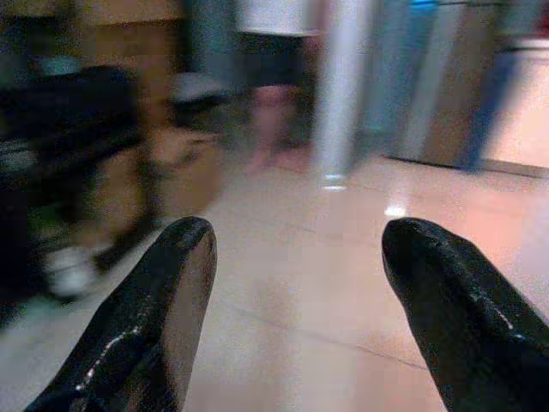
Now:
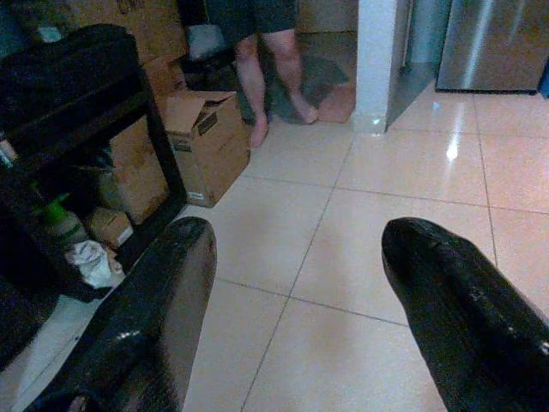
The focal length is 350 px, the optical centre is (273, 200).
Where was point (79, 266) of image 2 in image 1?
[60, 269]
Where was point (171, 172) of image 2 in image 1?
[151, 196]
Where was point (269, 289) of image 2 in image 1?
[232, 308]
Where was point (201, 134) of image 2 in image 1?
[185, 166]
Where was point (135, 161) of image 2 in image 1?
[124, 182]
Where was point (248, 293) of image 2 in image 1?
[213, 310]
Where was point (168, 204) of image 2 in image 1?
[145, 224]
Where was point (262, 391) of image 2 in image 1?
[221, 394]
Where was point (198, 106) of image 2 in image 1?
[185, 142]
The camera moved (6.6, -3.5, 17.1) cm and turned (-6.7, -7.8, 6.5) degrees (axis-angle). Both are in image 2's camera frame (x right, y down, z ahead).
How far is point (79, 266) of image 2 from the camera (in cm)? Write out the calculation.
Same point in image 1: (60, 269)
Lens distortion: small
Without the rotation = (60, 269) rotated by (6.7, 7.8, -6.5) degrees = (130, 243)
Parallax in x = 130 - 79 = 51 px
Pixels from centre = 130 - 273 = -143 px
Depth = (focal length * move right - pixels from centre * move ahead) / parallax = (350 * 6.6 - (-143) * 17.1) / 51 = (2310 - (-2445.3)) / 51 = 4755.3 / 51 = 93.2 cm
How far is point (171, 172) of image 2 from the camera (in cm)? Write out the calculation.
Same point in image 1: (151, 196)
Lens distortion: small
Without the rotation = (151, 196) rotated by (6.7, 7.8, -6.5) degrees = (200, 167)
Parallax in x = 200 - 171 = 29 px
Pixels from centre = 200 - 273 = -73 px
Depth = (focal length * move right - pixels from centre * move ahead) / parallax = (350 * 6.6 - (-73) * 17.1) / 29 = (2310 - (-1248.3)) / 29 = 3558.3 / 29 = 122.7 cm
